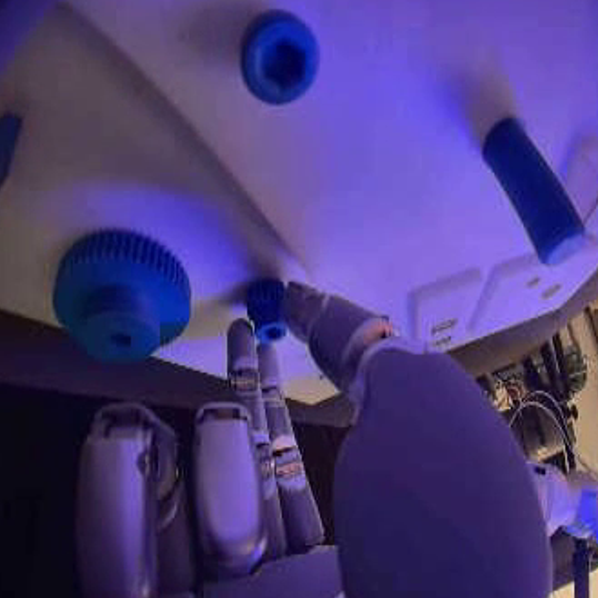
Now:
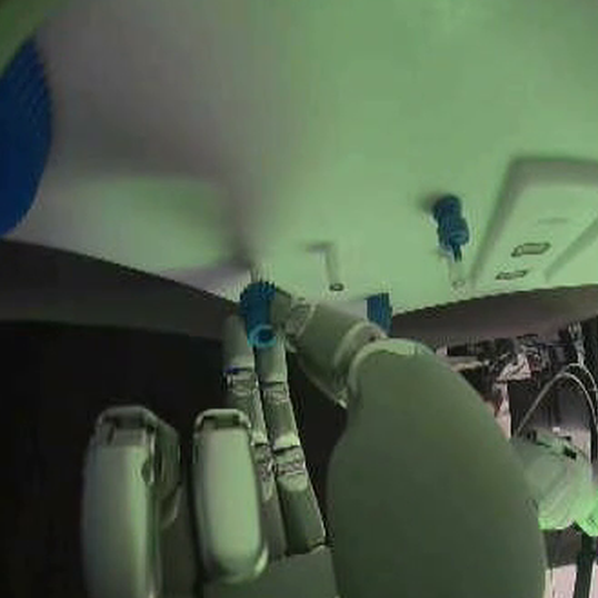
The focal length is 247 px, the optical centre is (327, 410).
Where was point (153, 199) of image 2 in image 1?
[220, 339]
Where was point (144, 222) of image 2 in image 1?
[211, 349]
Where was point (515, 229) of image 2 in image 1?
[426, 321]
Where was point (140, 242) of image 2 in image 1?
[205, 358]
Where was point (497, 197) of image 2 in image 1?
[409, 307]
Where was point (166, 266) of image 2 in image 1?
[215, 370]
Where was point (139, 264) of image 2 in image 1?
[198, 369]
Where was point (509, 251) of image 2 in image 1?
[430, 331]
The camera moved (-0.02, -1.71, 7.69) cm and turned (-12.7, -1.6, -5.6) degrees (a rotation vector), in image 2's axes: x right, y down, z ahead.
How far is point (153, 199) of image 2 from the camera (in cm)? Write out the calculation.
Same point in image 1: (220, 339)
Lens distortion: too large to triangulate
Estimated depth ≈ 5.9 cm
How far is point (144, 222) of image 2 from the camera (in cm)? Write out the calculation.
Same point in image 1: (211, 349)
Lens distortion: too large to triangulate
Estimated depth ≈ 6.7 cm
